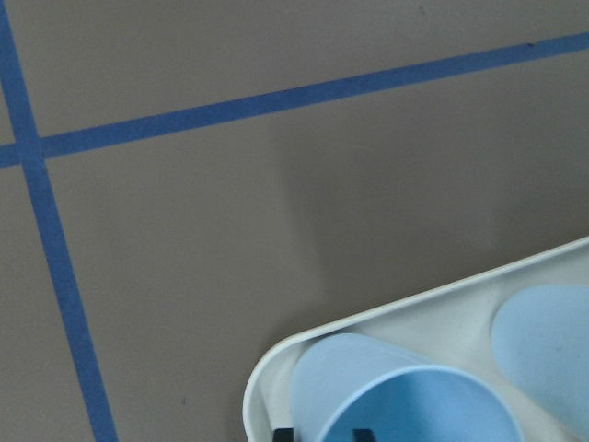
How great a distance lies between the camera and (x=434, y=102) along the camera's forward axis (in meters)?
0.227

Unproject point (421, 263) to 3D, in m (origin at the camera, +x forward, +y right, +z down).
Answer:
(0.225, 0.066, 0.021)

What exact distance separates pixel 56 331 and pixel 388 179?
0.175 m

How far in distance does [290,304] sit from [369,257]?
0.155 ft

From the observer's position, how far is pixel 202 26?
206mm

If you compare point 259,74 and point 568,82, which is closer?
point 259,74

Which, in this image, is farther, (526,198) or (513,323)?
(526,198)

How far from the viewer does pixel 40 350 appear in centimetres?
19.2

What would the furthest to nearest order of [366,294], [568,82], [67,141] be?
[568,82] → [366,294] → [67,141]

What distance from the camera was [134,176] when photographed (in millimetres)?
201

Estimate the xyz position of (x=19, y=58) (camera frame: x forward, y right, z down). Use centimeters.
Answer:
(19.2, -12.4, -7.5)

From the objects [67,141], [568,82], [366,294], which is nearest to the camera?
[67,141]

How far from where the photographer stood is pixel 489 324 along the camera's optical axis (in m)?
0.231

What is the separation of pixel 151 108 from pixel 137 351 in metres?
0.114

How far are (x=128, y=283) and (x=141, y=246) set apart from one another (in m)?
0.018

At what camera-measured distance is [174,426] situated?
0.666 ft

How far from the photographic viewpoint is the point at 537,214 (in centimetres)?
23.7

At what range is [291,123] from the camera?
214mm

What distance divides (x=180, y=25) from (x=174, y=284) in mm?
124

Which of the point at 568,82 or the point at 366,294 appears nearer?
the point at 366,294

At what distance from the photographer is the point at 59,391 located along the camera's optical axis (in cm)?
19.4

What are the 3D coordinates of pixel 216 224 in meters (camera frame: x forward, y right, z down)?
(0.207, -0.038, 0.000)

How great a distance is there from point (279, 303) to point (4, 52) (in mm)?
171
